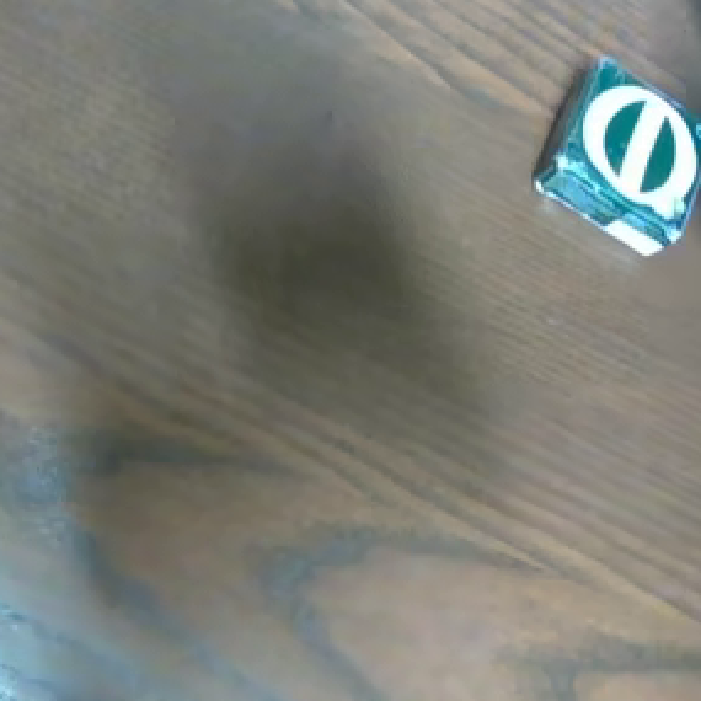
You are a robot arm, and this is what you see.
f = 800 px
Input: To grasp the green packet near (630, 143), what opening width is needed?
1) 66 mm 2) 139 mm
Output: 1
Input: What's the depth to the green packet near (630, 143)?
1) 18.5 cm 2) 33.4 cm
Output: 2
